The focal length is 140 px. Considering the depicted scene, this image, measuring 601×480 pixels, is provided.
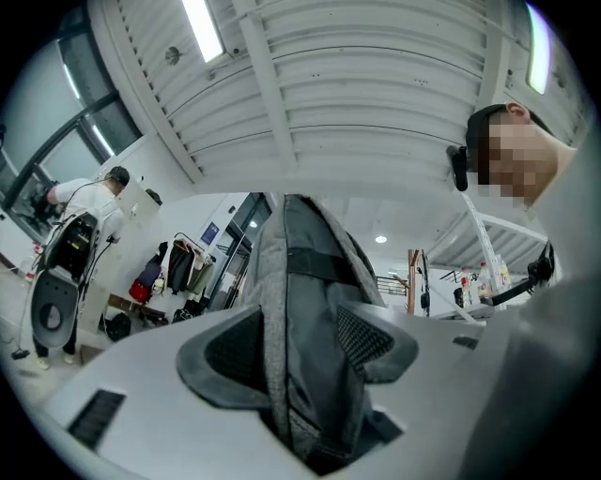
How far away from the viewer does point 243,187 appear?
1.93 meters

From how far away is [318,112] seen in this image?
110.9cm

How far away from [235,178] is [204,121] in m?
0.92

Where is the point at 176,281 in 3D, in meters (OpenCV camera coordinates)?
(-1.930, 0.686, 1.730)

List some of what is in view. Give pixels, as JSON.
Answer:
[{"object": "bag", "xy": [310, 248]}]

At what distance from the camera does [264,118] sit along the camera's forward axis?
4.122 ft

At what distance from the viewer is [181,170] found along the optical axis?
1.88 m

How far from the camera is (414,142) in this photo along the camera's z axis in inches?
41.49

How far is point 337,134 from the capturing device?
1.27 meters

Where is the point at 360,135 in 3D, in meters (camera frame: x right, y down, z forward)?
(0.610, -1.053, 1.208)

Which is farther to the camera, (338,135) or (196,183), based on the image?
(196,183)

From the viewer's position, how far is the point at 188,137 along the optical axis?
1.52 metres

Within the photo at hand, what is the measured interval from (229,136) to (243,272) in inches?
154.73

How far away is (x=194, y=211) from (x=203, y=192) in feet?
1.30

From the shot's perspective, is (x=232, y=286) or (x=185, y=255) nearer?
(x=185, y=255)

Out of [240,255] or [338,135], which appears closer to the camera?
[338,135]

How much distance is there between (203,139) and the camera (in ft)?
5.10

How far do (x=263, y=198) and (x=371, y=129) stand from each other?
4421mm
